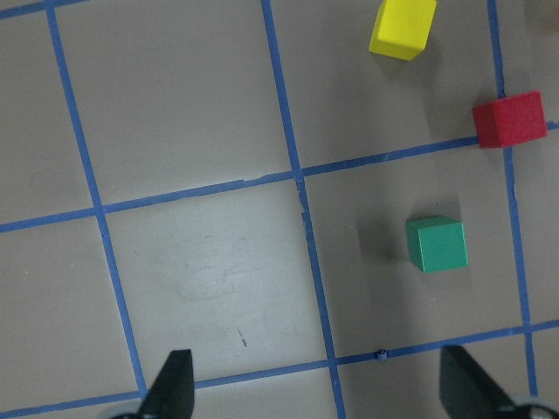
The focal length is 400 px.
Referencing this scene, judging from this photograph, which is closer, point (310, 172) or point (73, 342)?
point (310, 172)

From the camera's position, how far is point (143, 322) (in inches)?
19.55

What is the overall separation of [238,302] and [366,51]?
0.327 meters

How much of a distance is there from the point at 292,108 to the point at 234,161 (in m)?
0.089

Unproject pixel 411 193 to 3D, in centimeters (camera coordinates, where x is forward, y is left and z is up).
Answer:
(46.9, -14.9, 1.8)

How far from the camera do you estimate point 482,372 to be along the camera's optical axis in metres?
0.123

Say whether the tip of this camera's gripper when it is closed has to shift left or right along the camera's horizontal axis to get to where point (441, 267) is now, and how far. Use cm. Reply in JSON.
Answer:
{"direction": "right", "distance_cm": 15.7}

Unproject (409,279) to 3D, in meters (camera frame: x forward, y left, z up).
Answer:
(0.484, -0.151, -0.085)

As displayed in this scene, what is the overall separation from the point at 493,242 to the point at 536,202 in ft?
0.220

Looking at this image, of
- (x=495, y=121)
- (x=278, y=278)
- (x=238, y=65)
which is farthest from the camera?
(x=278, y=278)

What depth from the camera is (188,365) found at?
0.455 feet

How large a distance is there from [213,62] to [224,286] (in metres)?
0.261

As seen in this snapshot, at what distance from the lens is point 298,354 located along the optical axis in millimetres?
499

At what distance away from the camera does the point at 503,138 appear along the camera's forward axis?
41.1 centimetres

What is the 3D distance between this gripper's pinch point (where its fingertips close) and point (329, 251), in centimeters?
32.3

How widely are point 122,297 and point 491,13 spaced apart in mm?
535

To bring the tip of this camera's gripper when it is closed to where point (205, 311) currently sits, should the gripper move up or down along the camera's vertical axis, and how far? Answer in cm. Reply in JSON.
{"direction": "down", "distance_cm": 6.7}

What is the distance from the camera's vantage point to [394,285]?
485 mm

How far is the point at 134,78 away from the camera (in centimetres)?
45.5

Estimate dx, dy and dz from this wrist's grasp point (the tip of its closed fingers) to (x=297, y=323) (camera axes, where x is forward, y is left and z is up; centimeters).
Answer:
(33.4, -0.5, -8.2)

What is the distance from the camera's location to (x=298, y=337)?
496 millimetres

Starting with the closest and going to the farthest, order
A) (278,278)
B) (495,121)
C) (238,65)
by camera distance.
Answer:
(495,121)
(238,65)
(278,278)

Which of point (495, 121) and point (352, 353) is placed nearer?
point (495, 121)

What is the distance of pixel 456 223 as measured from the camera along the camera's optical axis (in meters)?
0.423

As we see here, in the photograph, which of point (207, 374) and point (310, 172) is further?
point (207, 374)

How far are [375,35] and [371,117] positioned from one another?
0.087 m

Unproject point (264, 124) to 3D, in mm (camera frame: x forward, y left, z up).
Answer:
(461, 22, 96)
